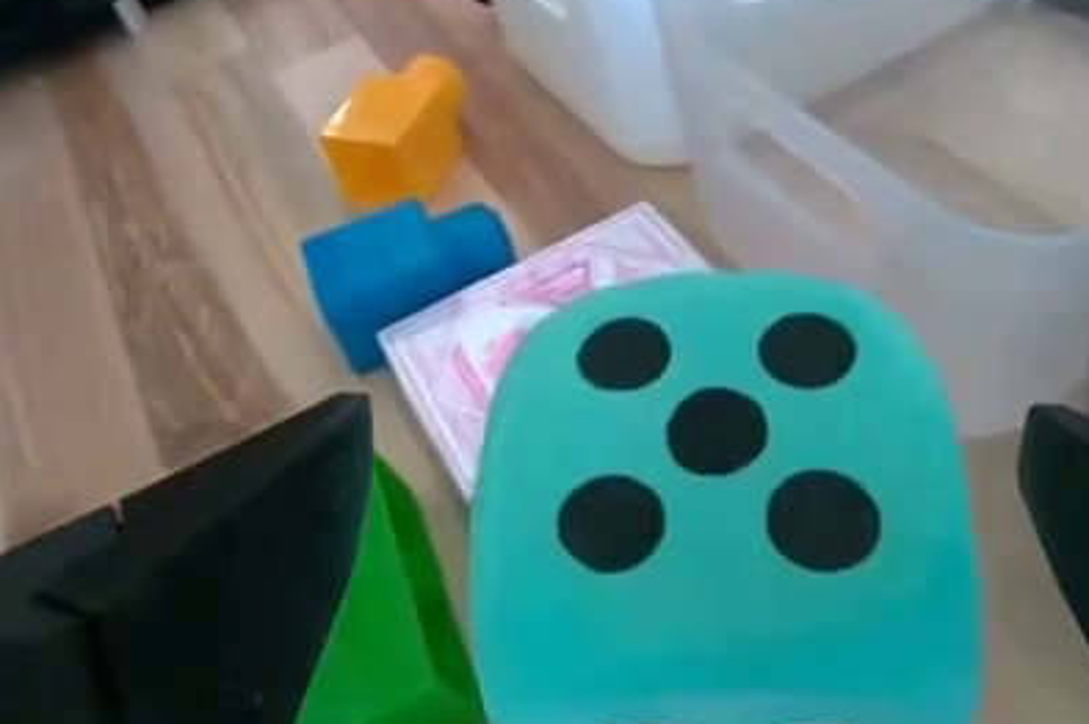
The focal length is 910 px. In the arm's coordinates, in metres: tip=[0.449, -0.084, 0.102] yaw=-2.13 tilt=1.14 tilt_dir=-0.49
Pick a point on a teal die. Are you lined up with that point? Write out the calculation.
Teal die: pixel (722, 573)
Going straight down, the gripper lands at: (724, 563)
Gap right in the image ~ 0.000 m
Gap up in the image ~ -0.001 m
Image right, in the arm's axes = (cos(yaw), sin(yaw)) = (cos(-2.13), sin(-2.13)) = (-0.531, -0.848)
Image up, in the arm's axes = (-sin(yaw), cos(yaw)) = (0.848, -0.531)
Move = gap right * image right + gap up * image up = 0.000 * (-0.531, -0.848) + (-0.001) * (0.848, -0.531) = (-0.001, 0.001) m
Target = tip + move = (0.449, -0.084) + (-0.001, 0.001) = (0.448, -0.083) m
Distance to move = sqrt((-0.001)**2 + 0.001**2) = 0.001 m
Lined up (within 0.02 m)? 0.001 < 0.02, so yes
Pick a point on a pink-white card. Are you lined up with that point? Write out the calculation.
Pink-white card: pixel (454, 344)
Going straight down, the gripper lands at: (724, 563)
Gap right in the image ~ -0.071 m
Gap up in the image ~ 0.101 m
Image right, in the arm's axes = (cos(yaw), sin(yaw)) = (cos(-2.13), sin(-2.13)) = (-0.531, -0.848)
Image up, in the arm's axes = (-sin(yaw), cos(yaw)) = (0.848, -0.531)
Move = gap right * image right + gap up * image up = -0.071 * (-0.531, -0.848) + 0.101 * (0.848, -0.531) = (0.123, 0.007) m
Target = tip + move = (0.449, -0.084) + (0.123, 0.007) = (0.572, -0.077) m
Distance to move = sqrt(0.123**2 + 0.007**2) = 0.123 m
Lined up (within 0.02 m)? 0.123 >= 0.02, so no
